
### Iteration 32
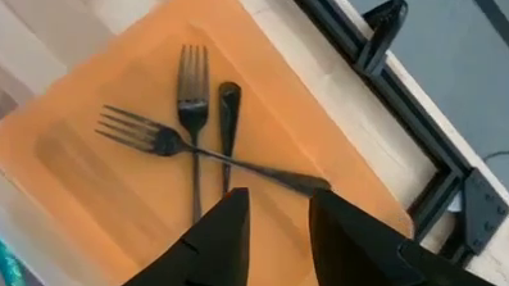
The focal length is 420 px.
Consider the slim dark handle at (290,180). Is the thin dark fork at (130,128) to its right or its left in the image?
left
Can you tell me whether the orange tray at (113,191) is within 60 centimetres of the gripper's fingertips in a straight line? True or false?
true
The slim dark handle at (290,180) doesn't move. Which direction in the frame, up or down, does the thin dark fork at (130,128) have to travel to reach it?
down
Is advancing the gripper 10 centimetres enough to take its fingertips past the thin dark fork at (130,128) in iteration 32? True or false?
false

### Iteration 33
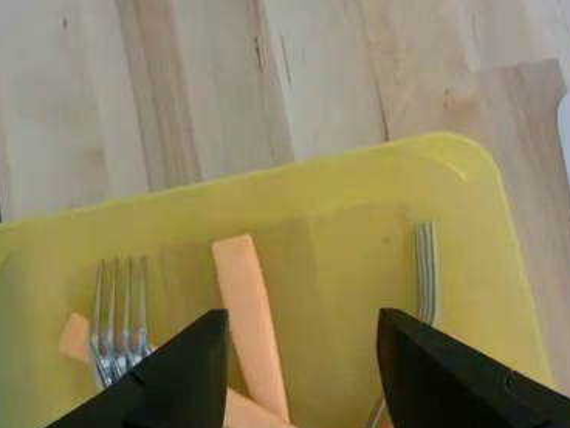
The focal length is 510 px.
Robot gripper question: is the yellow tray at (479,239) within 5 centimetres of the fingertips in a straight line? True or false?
false
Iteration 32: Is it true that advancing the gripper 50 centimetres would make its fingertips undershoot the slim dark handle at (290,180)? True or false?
false
